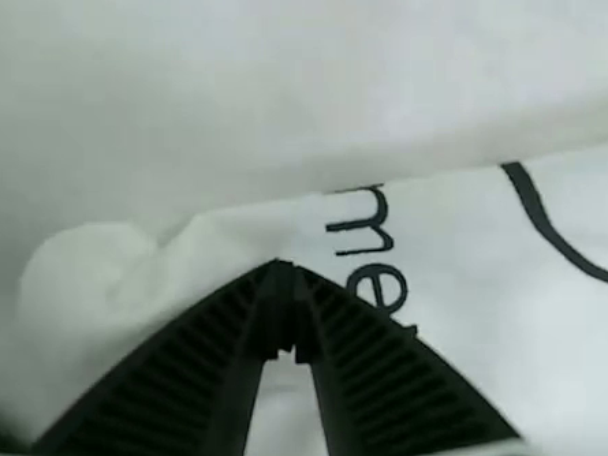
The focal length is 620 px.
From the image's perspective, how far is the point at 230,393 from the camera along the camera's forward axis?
9.9 centimetres

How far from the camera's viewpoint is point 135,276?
125 millimetres

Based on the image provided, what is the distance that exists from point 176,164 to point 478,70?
0.065 metres

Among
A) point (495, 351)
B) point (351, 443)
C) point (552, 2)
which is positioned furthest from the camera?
point (495, 351)

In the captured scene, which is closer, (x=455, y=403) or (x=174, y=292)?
(x=455, y=403)

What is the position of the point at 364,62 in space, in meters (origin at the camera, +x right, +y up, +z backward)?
(0.012, 0.033, -0.121)

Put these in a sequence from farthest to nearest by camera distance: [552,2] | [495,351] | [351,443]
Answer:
[495,351]
[552,2]
[351,443]

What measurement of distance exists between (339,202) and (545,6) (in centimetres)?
5.6

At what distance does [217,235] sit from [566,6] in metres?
0.082

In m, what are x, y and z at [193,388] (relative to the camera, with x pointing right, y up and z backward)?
(-0.017, -0.024, -0.097)

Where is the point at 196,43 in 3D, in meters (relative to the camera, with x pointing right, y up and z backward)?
(-0.021, 0.037, -0.121)

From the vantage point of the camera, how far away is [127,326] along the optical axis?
0.124 m

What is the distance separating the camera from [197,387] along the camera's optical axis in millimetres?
96

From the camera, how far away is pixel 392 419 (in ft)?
0.294

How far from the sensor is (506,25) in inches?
4.60

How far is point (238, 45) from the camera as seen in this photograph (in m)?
0.121

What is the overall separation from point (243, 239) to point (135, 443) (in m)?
0.052

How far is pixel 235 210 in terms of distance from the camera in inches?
5.26

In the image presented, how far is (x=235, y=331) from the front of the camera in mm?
110

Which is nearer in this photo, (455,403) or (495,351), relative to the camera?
(455,403)

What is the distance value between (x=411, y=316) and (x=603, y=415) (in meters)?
0.056

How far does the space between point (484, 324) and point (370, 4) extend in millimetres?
72
